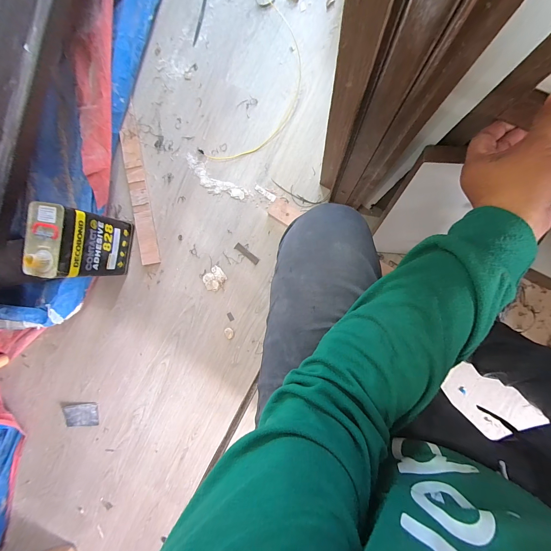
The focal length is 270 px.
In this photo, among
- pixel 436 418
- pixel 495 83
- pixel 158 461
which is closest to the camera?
pixel 495 83

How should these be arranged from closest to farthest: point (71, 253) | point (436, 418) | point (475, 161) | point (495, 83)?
point (495, 83), point (475, 161), point (436, 418), point (71, 253)

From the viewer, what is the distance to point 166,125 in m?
0.826

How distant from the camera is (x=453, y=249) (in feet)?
0.806

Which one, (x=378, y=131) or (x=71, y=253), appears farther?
(x=71, y=253)

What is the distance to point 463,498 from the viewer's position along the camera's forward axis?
0.223 m

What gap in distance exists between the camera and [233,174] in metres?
0.803

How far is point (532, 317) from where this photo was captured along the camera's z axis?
705 millimetres

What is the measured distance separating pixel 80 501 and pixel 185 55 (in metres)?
1.501

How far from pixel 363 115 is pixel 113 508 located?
131.3cm

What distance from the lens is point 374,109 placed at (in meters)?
0.320

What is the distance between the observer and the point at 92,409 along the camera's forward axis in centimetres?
89.7

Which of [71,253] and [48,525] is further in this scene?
[48,525]

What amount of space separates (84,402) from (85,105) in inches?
36.73

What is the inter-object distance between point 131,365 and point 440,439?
870 millimetres

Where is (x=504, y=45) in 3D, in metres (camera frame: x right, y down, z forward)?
(0.185, -0.186, 0.219)

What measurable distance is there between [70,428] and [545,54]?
1333mm

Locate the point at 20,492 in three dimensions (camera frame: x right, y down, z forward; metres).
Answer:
(-0.906, 0.768, 0.959)

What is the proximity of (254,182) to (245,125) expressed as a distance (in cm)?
17.0

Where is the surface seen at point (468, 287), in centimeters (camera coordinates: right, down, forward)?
(16.8, 1.0, 23.6)

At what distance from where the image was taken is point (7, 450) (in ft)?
3.202

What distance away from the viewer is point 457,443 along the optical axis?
1.011 ft

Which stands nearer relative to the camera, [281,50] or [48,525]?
[281,50]
